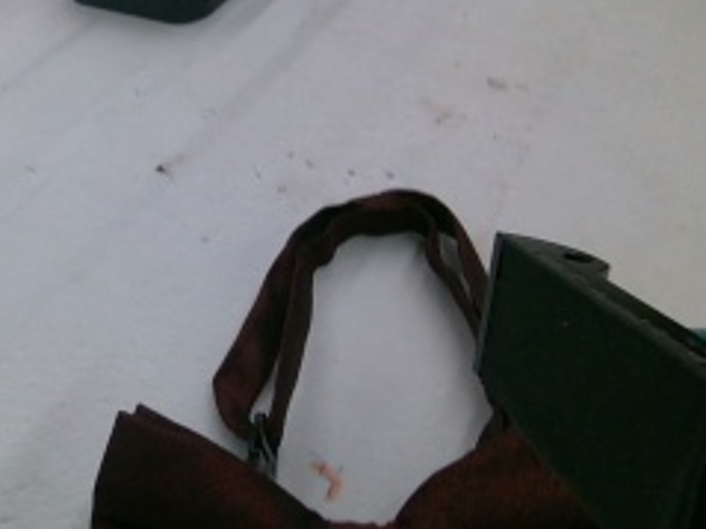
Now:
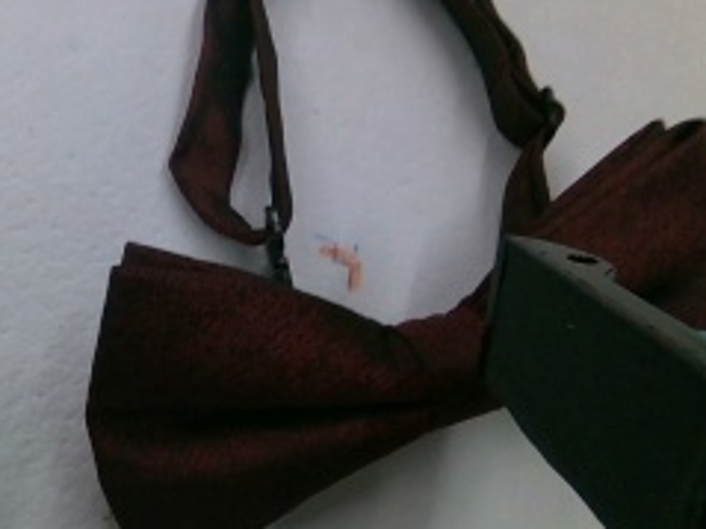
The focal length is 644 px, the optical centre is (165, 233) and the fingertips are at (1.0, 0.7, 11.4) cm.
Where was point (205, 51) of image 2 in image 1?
[257, 306]
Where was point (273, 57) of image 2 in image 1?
[306, 317]
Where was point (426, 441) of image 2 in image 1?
out of view
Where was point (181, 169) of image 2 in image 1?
[219, 382]
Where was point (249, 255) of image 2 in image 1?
[239, 446]
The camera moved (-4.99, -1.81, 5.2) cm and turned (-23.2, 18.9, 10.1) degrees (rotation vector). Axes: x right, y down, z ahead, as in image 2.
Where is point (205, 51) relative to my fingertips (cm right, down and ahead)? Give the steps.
Match in image 1: (257, 306)
Lens distortion: small
With the camera's turn undone = (257, 306) rotated by (23.2, -18.9, -10.1) degrees = (28, 39)
Parallax in x = 28 − 205 = -177 px
Pixels from centre = 28 − 165 = -137 px
Depth = (focal length × move right − pixels from centre × move ahead) ÷ parallax = (644 × (-4.99) − (-137) × 5.2) ÷ (-177) = (-3213.56 − (-712.4)) ÷ (-177) = -2501.16 ÷ (-177) = 14.1 cm
Right of the camera = (x − centre x) × depth ÷ focal length = (205 − 165) × 14.1 ÷ 644 = 0.9 cm
Down from the camera = (y − centre y) × depth ÷ focal length = (51 − 233) × 14.1 ÷ 644 = -4.0 cm
From the fingertips = (right, down, depth) − fingertips = (0.9, -4.0, 14.1) − (1.0, 0.7, 11.4) = (-0.1, -4.7, 2.7) cm
Between the fingers? no
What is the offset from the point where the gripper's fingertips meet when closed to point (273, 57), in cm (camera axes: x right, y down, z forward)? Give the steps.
Match in image 1: (306, 317)
Lens distortion: small
With the camera's turn undone = (306, 317) rotated by (23.2, -18.9, -10.1) degrees = (79, 43)
Parallax in x = 79 − 273 = -194 px
Pixels from centre = 79 − 165 = -86 px
Depth = (focal length × move right − pixels from centre × move ahead) ÷ parallax = (644 × (-4.99) − (-86) × 5.2) ÷ (-194) = (-3213.56 − (-447.2)) ÷ (-194) = -2766.36 ÷ (-194) = 14.3 cm
Right of the camera = (x − centre x) × depth ÷ focal length = (273 − 165) × 14.3 ÷ 644 = 2.4 cm
Down from the camera = (y − centre y) × depth ÷ focal length = (57 − 233) × 14.3 ÷ 644 = -3.9 cm
From the fingertips = (right, down, depth) − fingertips = (2.4, -3.9, 14.3) − (1.0, 0.7, 11.4) = (1.4, -4.6, 2.9) cm
Between the fingers? no
